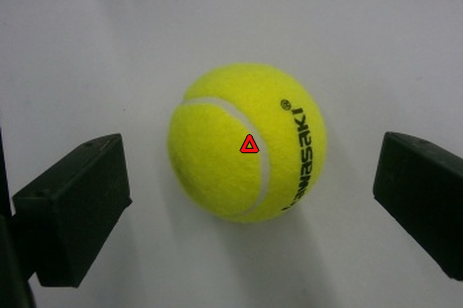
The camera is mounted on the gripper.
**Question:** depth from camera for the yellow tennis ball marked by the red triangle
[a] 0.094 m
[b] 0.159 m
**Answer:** a

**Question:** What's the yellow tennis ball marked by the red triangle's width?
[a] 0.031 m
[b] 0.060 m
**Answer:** b

